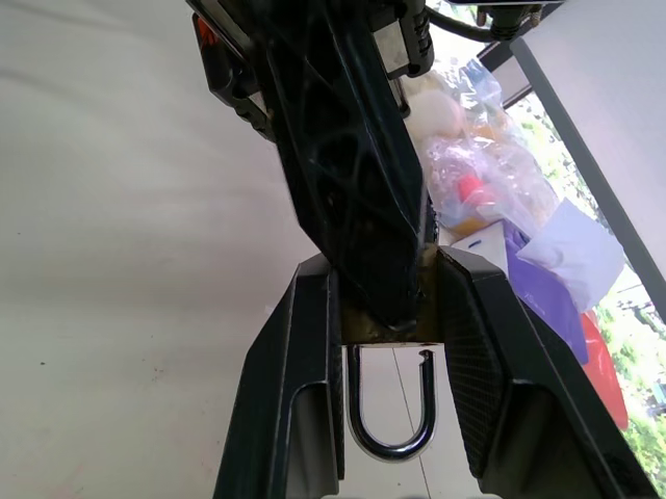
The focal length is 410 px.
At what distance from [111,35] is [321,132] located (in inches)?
10.35

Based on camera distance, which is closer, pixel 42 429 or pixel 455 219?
pixel 42 429

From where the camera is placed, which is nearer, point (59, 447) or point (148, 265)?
point (59, 447)

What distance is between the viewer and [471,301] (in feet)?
0.229

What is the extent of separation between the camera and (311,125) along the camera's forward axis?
0.270 feet

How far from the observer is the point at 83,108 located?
226 millimetres

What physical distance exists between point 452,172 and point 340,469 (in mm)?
417

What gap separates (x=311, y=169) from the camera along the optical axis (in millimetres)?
83

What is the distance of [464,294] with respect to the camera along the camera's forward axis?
0.072m

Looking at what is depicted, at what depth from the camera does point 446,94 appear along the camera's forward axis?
1.731ft

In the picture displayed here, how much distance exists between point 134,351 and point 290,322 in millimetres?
137

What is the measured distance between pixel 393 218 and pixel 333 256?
0.046 feet

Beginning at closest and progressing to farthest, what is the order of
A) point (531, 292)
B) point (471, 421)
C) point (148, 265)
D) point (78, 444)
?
point (471, 421), point (78, 444), point (148, 265), point (531, 292)

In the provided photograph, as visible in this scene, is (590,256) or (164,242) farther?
(590,256)

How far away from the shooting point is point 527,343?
0.203ft

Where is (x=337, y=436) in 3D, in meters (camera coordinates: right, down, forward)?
(0.002, 0.031, 0.067)

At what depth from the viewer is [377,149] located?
0.081 meters

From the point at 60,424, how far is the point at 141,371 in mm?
34

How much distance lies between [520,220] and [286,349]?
38.1 centimetres

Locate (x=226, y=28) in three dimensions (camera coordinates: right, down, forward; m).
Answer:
(-0.023, -0.050, 0.093)

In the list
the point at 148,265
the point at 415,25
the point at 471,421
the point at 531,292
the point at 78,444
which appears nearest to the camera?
the point at 471,421

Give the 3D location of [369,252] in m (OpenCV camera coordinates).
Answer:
(0.008, 0.001, 0.081)

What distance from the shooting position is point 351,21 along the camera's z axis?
8.2cm
